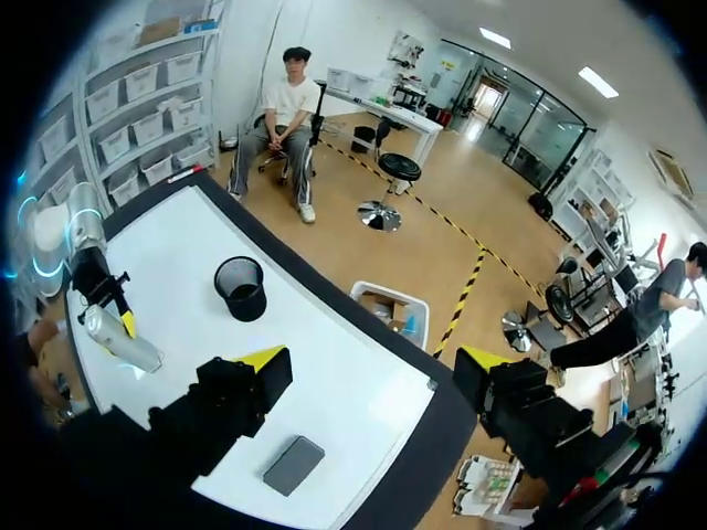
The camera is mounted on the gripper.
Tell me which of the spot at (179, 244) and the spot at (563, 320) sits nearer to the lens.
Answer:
the spot at (179, 244)
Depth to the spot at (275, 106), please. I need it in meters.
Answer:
1.45 m
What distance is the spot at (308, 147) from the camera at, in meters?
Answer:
1.45 m
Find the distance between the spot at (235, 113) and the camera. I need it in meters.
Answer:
1.84 m
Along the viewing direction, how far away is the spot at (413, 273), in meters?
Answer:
1.66 m
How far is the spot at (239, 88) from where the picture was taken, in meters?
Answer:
1.64 m
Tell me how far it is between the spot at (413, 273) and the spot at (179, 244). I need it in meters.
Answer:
1.46 m
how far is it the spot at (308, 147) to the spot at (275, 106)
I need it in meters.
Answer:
0.56 m
